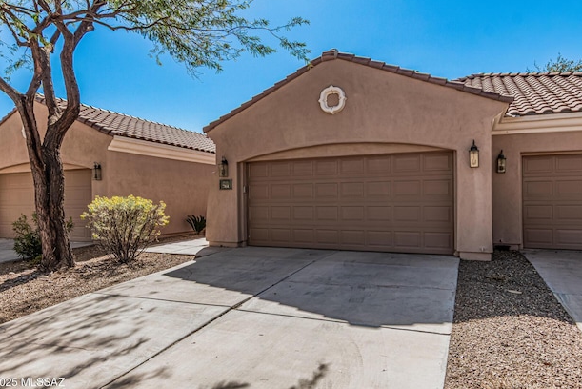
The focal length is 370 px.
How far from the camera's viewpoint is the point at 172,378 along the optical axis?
10.1 feet

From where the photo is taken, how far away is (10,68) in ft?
29.8

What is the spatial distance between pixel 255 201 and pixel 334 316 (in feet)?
19.4

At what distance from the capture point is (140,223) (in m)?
8.08

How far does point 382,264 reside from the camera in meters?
7.32

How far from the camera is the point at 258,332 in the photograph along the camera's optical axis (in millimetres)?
4023

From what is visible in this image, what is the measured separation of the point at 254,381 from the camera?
3005 mm

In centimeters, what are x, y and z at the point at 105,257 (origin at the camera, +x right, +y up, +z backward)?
(-451, -154, -892)

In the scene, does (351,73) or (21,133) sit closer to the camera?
(351,73)

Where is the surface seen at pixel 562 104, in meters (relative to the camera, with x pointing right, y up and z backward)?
(6.09, 2.02, -8.36)

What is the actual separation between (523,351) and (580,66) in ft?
86.1

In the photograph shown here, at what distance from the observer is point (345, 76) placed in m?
8.70

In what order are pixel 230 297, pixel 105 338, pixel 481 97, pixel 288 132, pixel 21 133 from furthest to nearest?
1. pixel 21 133
2. pixel 288 132
3. pixel 481 97
4. pixel 230 297
5. pixel 105 338

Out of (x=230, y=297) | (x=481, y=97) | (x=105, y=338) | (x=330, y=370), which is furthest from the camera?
(x=481, y=97)

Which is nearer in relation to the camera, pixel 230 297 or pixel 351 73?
pixel 230 297

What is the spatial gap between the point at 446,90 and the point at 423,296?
477 centimetres

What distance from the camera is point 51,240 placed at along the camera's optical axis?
7.32 metres

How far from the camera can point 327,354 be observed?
11.4 ft

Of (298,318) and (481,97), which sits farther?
(481,97)

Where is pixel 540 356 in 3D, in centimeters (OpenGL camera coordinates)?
(224, -145, -332)

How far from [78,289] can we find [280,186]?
5220 mm

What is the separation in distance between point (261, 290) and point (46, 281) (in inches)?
161

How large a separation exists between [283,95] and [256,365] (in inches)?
283
